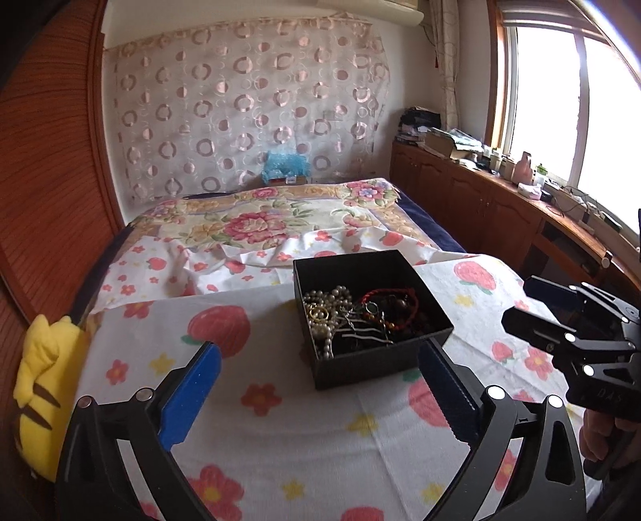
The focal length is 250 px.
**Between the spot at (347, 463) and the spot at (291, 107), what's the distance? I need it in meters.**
I'd say 2.061 meters.

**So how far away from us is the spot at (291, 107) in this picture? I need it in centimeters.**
Roughly 160.7 centimeters from the viewpoint.

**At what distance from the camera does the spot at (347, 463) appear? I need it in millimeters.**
Somewhere near 153 millimeters.

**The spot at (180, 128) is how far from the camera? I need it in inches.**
Estimated at 56.1 inches.

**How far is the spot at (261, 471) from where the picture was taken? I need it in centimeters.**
It's 14.4 centimeters away.

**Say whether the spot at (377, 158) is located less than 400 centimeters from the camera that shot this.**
yes

